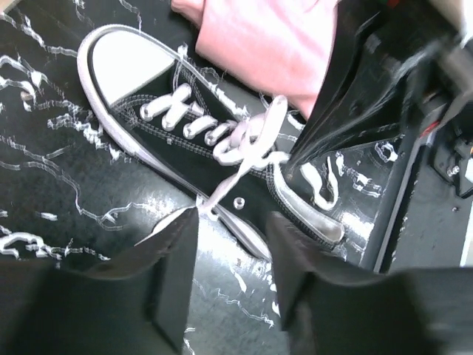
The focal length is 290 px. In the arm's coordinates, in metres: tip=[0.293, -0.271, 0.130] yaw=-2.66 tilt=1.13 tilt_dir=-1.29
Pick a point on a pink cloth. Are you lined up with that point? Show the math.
Pink cloth: at (273, 44)
Going straight down, the gripper lands at: (182, 228)
Error right in the image ≈ 0.074 m
Error up in the image ≈ 0.184 m
Image right, in the arm's axes = (cos(yaw), sin(yaw)) = (cos(-2.66), sin(-2.66)) = (-0.886, -0.463)
Image up, in the arm's axes = (-sin(yaw), cos(yaw)) = (0.463, -0.886)
Move = error right × image right + error up × image up = 0.074 × (-0.886, -0.463) + 0.184 × (0.463, -0.886) = (0.020, -0.197) m
Goal = tip + move = (0.293, -0.271) + (0.020, -0.197) = (0.313, -0.468) m
Length of the move = √(0.020² + (-0.197)²) = 0.198 m
Lined up (within 0.02 m)? 0.198 ≥ 0.02, so no
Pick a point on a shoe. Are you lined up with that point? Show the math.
Shoe: at (174, 120)
Going straight down, the gripper lands at: (182, 228)
Error right in the image ≈ -0.023 m
Error up in the image ≈ 0.074 m
Image right, in the arm's axes = (cos(yaw), sin(yaw)) = (cos(-2.66), sin(-2.66)) = (-0.886, -0.463)
Image up, in the arm's axes = (-sin(yaw), cos(yaw)) = (0.463, -0.886)
Move = error right × image right + error up × image up = -0.023 × (-0.886, -0.463) + 0.074 × (0.463, -0.886) = (0.055, -0.055) m
Goal = tip + move = (0.293, -0.271) + (0.055, -0.055) = (0.348, -0.326) m
Length of the move = √(0.055² + (-0.055)²) = 0.078 m
Lined up (within 0.02 m)? 0.078 ≥ 0.02, so no
